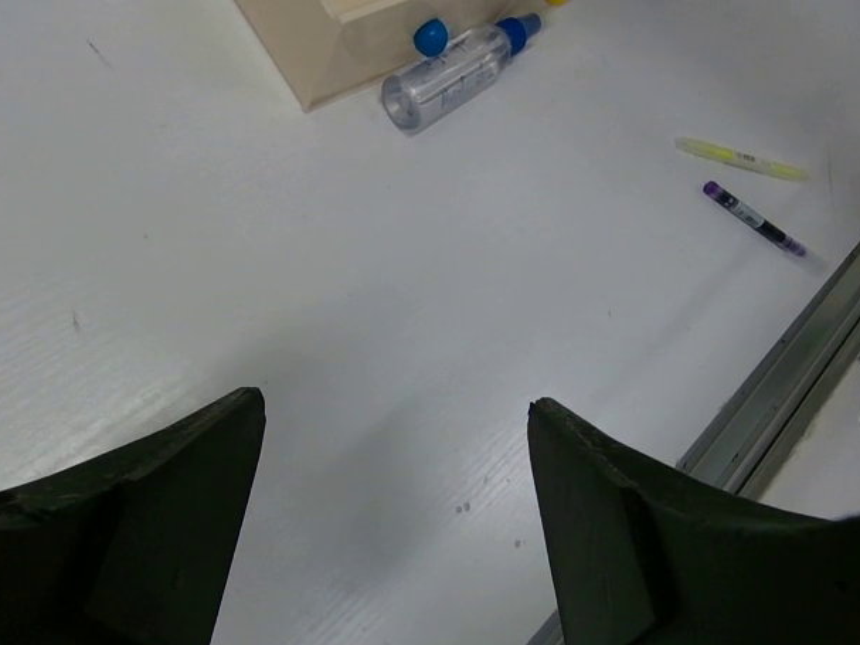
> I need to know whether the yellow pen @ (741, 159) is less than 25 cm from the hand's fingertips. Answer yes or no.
No
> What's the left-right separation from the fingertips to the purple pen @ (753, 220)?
Right by 27.3 cm
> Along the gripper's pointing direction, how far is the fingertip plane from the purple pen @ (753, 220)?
Around 27.6 cm
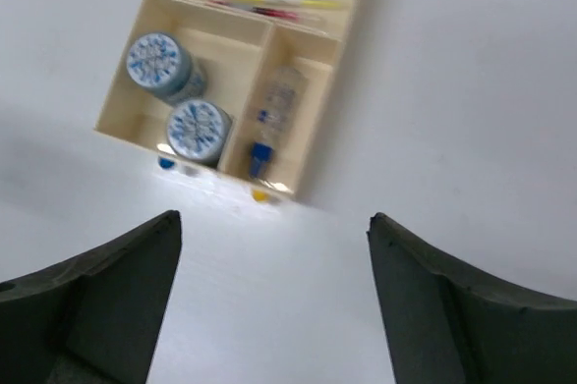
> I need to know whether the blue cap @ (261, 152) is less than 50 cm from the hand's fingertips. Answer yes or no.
Yes
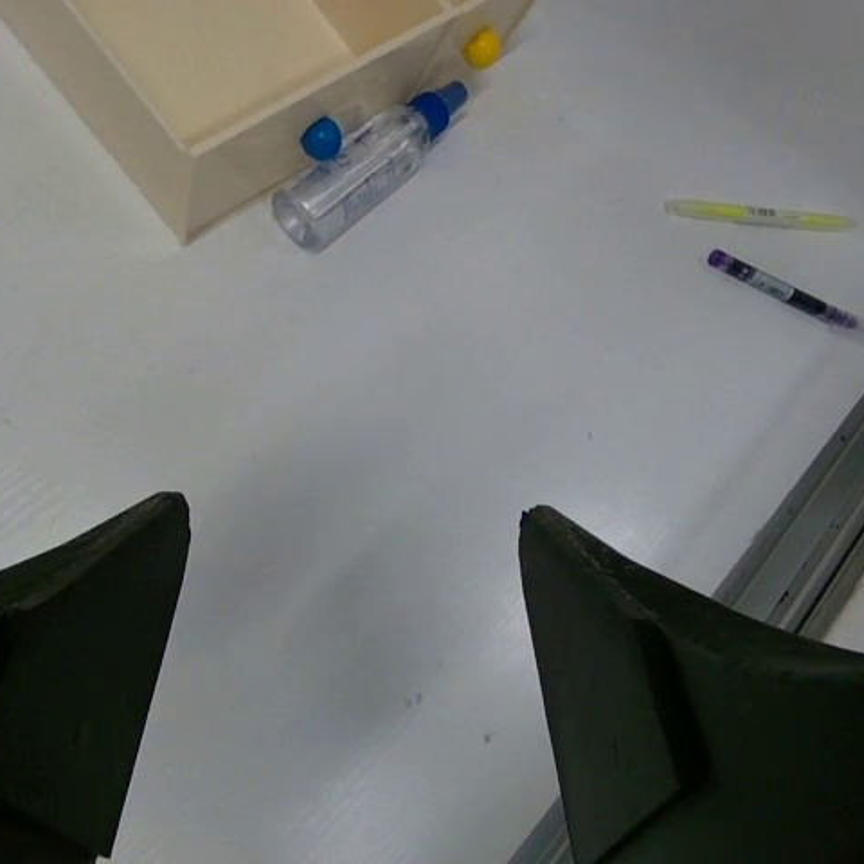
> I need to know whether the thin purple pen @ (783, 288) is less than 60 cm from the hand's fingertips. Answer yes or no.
Yes
